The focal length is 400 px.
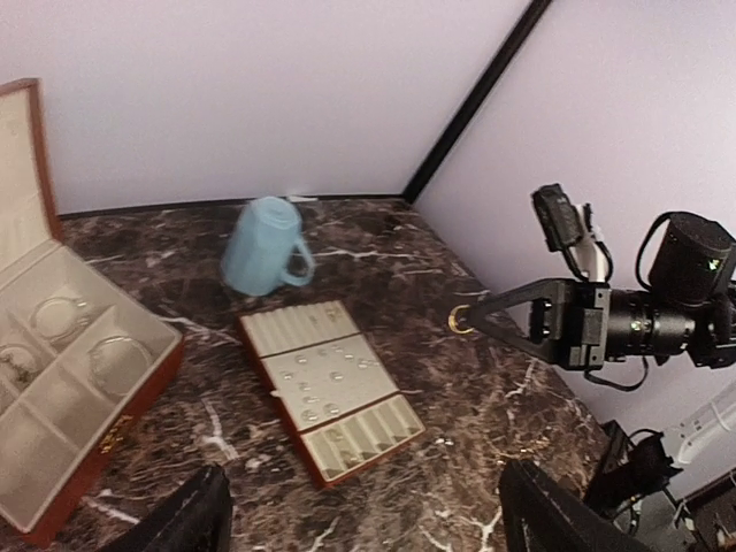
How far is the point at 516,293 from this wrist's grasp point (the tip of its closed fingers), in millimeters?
225

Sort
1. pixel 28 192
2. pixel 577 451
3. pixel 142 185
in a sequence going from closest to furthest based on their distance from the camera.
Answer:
pixel 28 192 → pixel 142 185 → pixel 577 451

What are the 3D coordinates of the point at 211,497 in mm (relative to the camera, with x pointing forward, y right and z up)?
(79, -35, -52)

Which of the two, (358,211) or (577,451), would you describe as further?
(358,211)

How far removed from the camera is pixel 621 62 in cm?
58.1

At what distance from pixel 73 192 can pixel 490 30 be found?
804mm

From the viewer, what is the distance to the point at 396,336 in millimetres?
568

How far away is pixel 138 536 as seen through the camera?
55mm

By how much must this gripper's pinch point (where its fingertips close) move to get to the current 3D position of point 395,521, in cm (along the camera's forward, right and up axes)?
(26.8, 3.6, -20.2)

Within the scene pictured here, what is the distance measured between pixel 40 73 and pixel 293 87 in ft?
1.174

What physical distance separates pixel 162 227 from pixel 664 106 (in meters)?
0.888

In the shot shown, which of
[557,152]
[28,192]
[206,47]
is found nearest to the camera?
[28,192]

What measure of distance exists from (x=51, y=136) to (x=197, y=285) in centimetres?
26.8

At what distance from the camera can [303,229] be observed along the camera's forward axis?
2.106ft

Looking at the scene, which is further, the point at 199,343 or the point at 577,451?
the point at 577,451

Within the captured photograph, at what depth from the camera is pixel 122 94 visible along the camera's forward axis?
382mm

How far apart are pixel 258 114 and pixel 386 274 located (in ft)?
1.097

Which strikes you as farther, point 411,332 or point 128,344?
point 411,332

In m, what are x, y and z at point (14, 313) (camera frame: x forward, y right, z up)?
(0.273, -0.325, -0.034)

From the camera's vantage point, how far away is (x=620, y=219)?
25.73 inches

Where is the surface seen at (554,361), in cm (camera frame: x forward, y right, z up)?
(26.5, 14.6, -6.2)

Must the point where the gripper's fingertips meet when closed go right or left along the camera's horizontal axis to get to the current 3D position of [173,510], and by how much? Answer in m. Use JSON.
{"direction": "left", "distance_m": 0.041}

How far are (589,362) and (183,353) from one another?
38.1 centimetres

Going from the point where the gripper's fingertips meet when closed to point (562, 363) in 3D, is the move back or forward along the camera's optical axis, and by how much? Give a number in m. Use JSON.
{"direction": "forward", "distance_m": 0.166}

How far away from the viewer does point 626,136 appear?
61.4 cm

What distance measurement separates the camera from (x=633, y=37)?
54.8 centimetres

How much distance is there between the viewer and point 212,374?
39.0 cm
